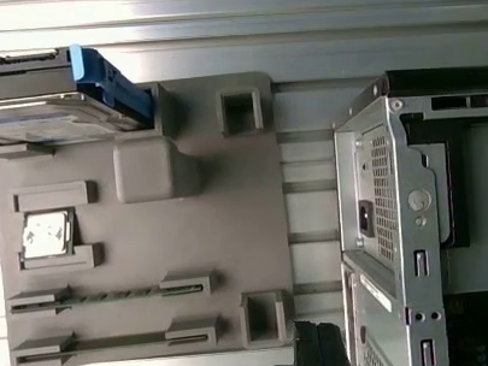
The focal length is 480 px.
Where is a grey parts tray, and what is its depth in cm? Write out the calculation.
Position in the image: (164, 228)
Edge pixels: (0, 240), (285, 206)
Apparent size = √((285 − 0)² + (240 − 206)²) = 287 px
True size ≈ 21.8 cm
Depth = focal length × true size / apparent size = 480 × 21.8 / 287 = 36.5 cm
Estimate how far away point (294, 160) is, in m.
0.376
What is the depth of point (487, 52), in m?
0.384
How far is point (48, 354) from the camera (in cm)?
33.6
